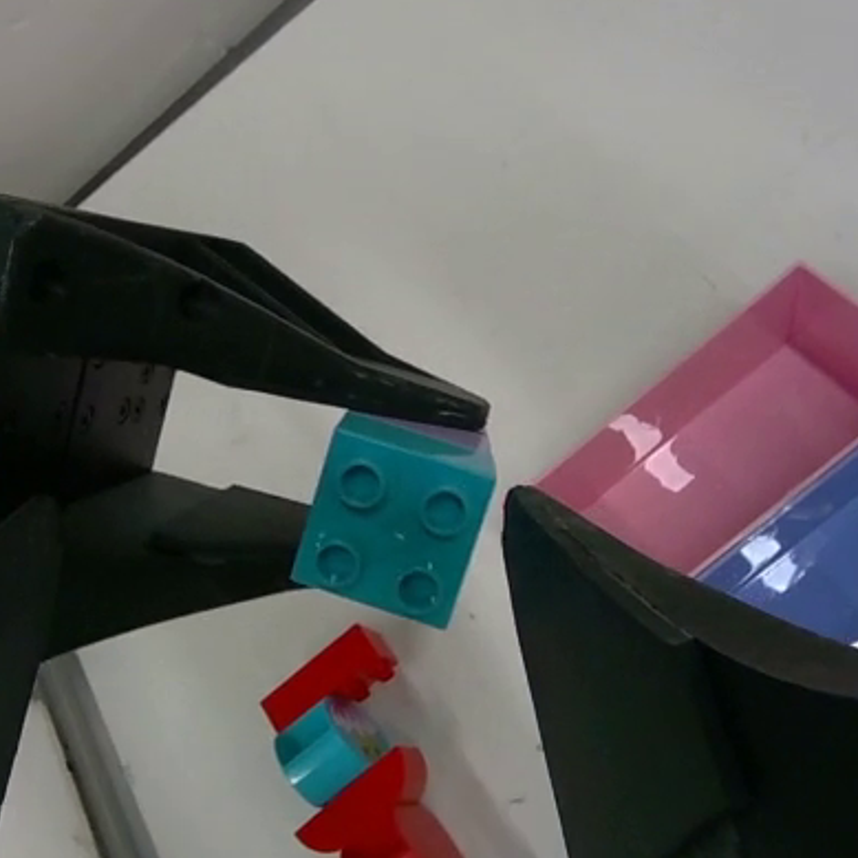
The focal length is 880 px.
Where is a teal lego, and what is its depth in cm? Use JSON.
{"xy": [406, 488], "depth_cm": 16.1}
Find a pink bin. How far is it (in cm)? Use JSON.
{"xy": [803, 373], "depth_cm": 41.8}
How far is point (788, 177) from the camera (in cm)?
46.4
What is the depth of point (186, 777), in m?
0.48
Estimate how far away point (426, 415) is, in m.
0.19
